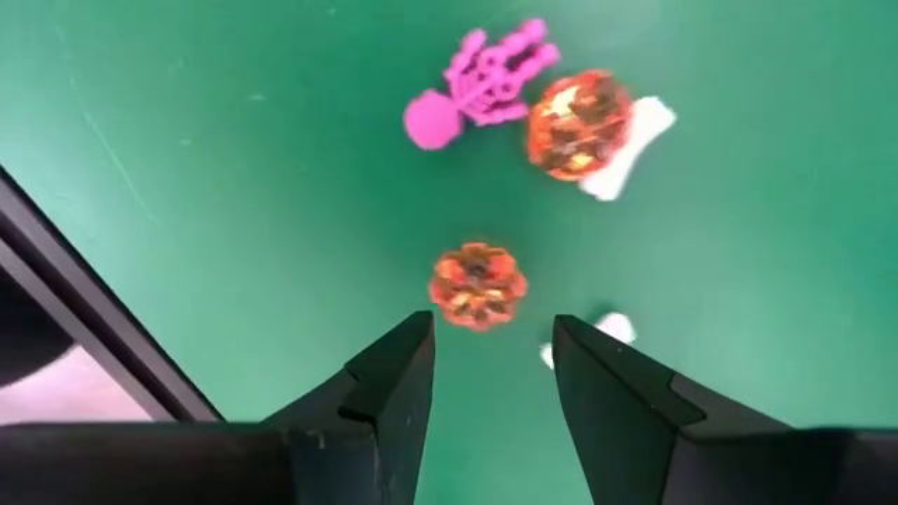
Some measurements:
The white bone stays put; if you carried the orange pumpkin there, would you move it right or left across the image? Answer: right
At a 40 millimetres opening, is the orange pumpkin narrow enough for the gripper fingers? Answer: yes
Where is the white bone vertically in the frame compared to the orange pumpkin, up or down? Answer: up
